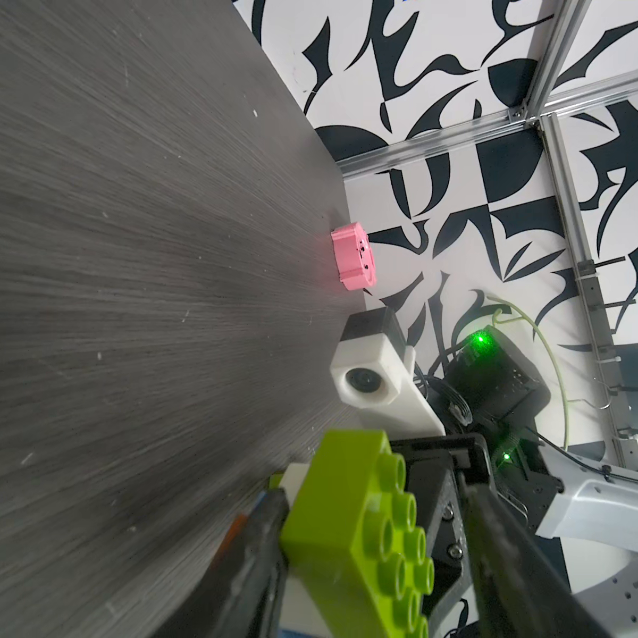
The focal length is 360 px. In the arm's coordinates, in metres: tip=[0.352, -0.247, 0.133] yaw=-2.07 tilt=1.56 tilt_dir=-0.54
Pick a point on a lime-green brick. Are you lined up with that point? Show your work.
Lime-green brick: at (354, 541)
Spot straight below the gripper: (14, 576)
Gap right in the picture ≈ -0.014 m, after correcting for the viewing angle (in raw pixels, the point is right of the landing spot)
Gap up in the picture ≈ -0.016 m, after correcting for the viewing angle (in raw pixels, the point is above the landing spot)
Picture right, in the arm's axes = (cos(yaw), sin(yaw)) = (cos(-2.07), sin(-2.07)) = (-0.479, -0.878)
Picture up, in the arm's axes = (-sin(yaw), cos(yaw)) = (0.878, -0.479)
Move = gap right * picture right + gap up * picture up = -0.014 * (-0.479, -0.878) + (-0.016) * (0.878, -0.479) = (-0.007, 0.020) m
New position = tip + move = (0.352, -0.247) + (-0.007, 0.020) = (0.345, -0.227) m
Length of the move = sqrt((-0.007)^2 + 0.020^2) = 0.021 m
Lined up (within 0.02 m)? 0.021 >= 0.02, so no
